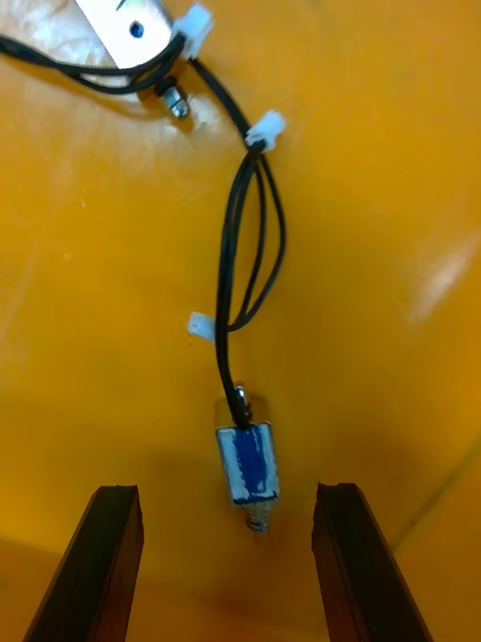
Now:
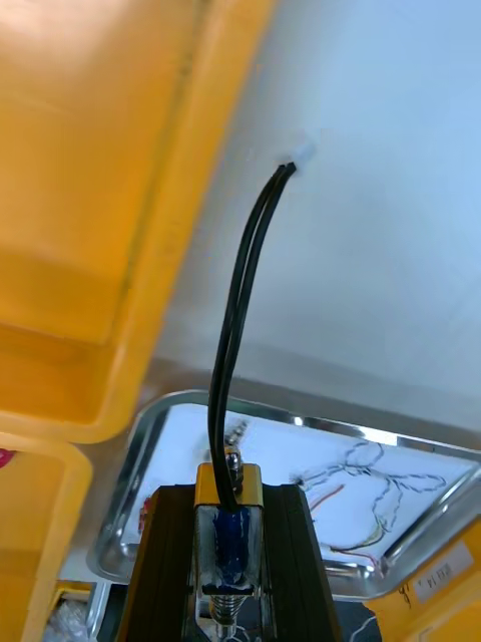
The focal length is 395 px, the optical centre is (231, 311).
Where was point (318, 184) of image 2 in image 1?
out of view
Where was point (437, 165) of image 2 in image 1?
out of view
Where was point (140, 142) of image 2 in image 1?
out of view
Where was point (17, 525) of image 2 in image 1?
out of view
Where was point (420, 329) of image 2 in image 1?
out of view
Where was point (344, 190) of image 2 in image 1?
out of view
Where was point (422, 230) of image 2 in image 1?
out of view
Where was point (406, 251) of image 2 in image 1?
out of view
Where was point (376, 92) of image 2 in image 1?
out of view
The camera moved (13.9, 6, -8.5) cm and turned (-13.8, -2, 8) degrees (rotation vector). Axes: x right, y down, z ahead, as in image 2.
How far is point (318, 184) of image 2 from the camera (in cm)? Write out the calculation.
In image 1: out of view, so can't triangulate
Depth by eye ≈ 22.6 cm
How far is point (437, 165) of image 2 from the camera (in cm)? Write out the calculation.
In image 1: out of view, so can't triangulate
Depth by eye ≈ 22.6 cm
